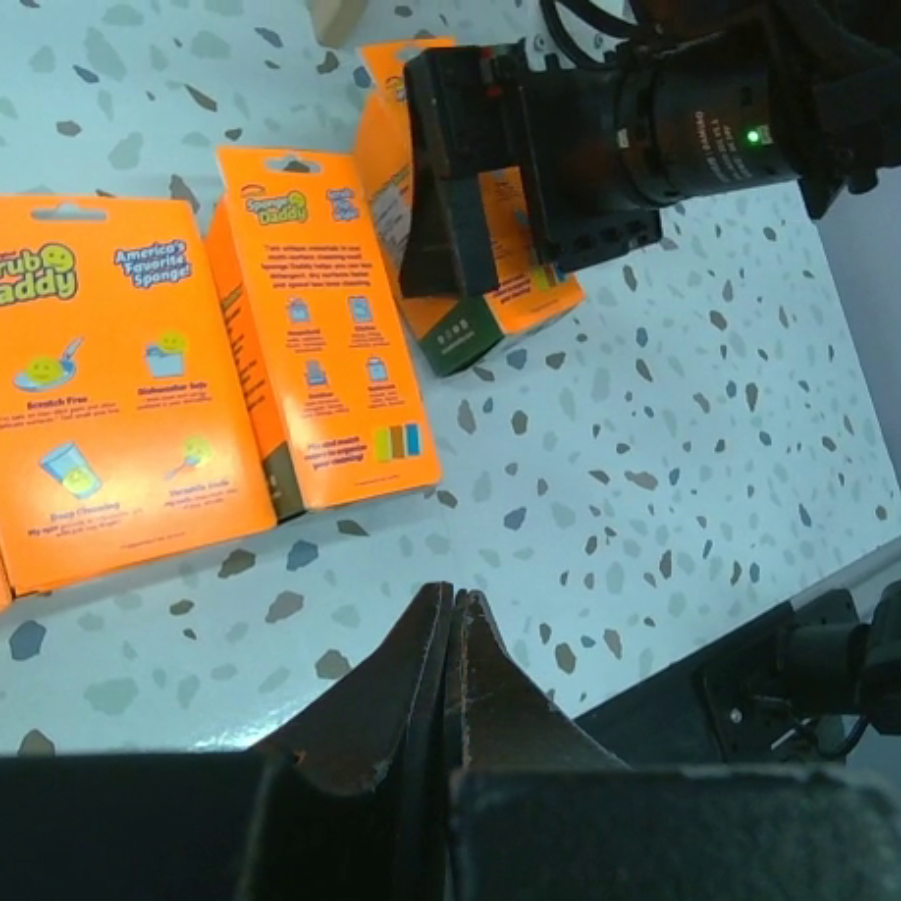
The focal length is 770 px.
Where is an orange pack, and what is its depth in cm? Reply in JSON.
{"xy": [101, 397], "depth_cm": 29.8}
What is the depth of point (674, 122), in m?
0.283
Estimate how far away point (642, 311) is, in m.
0.563
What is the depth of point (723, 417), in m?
0.594
